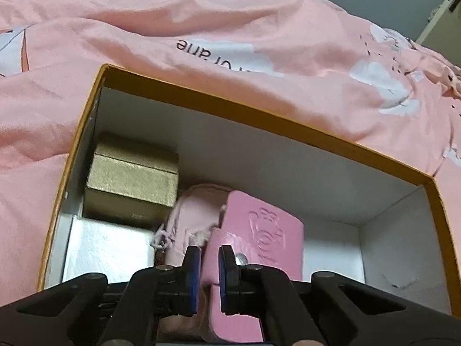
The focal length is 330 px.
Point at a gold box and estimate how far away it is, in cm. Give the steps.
Position in the image: (131, 186)
Opposite edges: (89, 173), (176, 190)
Apparent size = sqrt((176 - 89)^2 + (190 - 173)^2) = 89 px
Physical size: about 5.7 cm
Distance from the camera = focal length * physical size / apparent size = 330 * 5.7 / 89 = 21.1 cm
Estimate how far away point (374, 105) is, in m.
0.511
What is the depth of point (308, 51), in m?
0.471
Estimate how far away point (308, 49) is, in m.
0.471
